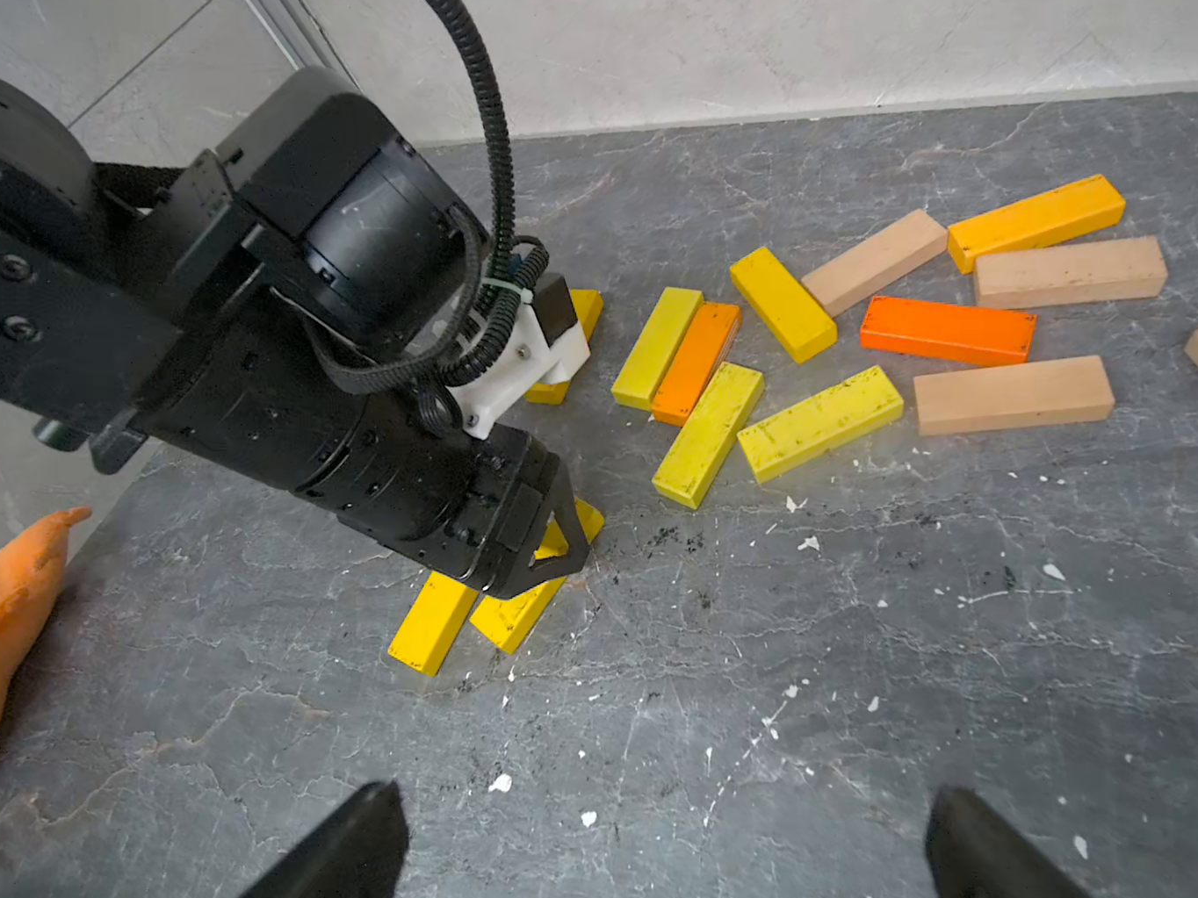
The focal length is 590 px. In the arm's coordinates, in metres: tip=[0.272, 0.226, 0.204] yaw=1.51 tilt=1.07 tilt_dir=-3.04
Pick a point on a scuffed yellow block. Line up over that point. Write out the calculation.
Scuffed yellow block: at (1082, 206)
Where the gripper would land: (805, 865)
Error right in the image: about 0.201 m
Error up in the image: about 0.312 m
Image right, in the arm's axes = (cos(yaw), sin(yaw)) = (cos(1.51), sin(1.51)) = (0.061, 0.998)
Image up, in the arm's axes = (-sin(yaw), cos(yaw)) = (-0.998, 0.061)
Move = error right * image right + error up * image up = 0.201 * (0.061, 0.998) + 0.312 * (-0.998, 0.061) = (-0.299, 0.220) m
Goal = tip + move = (0.272, 0.226) + (-0.299, 0.220) = (-0.027, 0.446) m
Distance to move = sqrt((-0.299)^2 + 0.220^2) = 0.371 m
Lined up before the move (within 0.02 m)? 0.371 >= 0.02, so no
